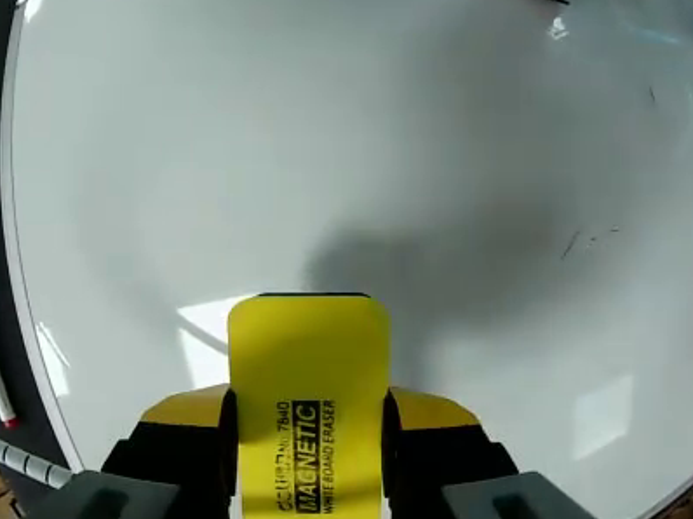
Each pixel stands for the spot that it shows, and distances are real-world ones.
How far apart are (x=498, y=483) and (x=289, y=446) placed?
0.07 m

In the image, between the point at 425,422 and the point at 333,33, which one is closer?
the point at 425,422

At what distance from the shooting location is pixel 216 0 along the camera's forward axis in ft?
0.54

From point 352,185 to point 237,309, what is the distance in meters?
0.09

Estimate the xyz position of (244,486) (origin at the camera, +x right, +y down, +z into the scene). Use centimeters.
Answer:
(-3.0, 7.2, 9.6)

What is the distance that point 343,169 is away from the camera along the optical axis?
168 mm

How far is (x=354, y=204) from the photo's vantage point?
6.66 inches

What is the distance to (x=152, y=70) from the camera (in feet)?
0.55

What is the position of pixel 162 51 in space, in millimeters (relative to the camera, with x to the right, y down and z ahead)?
(-103, -119, 166)

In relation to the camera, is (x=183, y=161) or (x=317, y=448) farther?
(x=183, y=161)

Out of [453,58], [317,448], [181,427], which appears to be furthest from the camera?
[453,58]

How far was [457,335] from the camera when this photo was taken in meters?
0.17

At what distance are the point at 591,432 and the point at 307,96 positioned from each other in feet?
0.84

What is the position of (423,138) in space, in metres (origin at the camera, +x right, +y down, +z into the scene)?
(0.038, -0.057, 0.166)

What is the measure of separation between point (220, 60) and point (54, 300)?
17.9 cm

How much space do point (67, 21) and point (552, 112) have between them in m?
0.33

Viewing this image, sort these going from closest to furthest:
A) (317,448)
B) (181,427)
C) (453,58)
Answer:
(181,427), (317,448), (453,58)

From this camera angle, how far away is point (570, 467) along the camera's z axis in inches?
6.89

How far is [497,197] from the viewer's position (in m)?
0.17

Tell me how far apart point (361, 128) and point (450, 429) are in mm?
136

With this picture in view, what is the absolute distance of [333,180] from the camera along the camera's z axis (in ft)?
0.55

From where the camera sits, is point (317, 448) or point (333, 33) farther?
point (333, 33)

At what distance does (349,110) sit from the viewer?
166 mm
